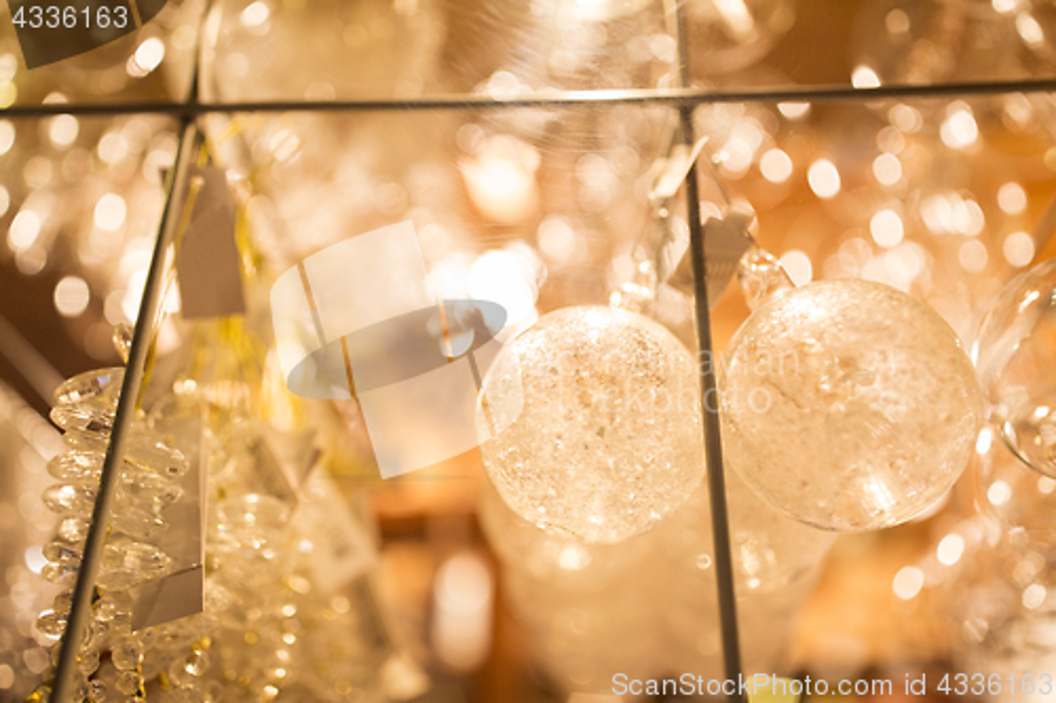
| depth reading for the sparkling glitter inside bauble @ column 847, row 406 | 23.6 cm. |
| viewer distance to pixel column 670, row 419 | 26.0 cm. |
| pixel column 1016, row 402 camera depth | 29.3 cm. |
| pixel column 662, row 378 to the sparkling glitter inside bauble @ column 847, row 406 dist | 5.9 cm. |
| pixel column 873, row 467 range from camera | 23.7 cm. |
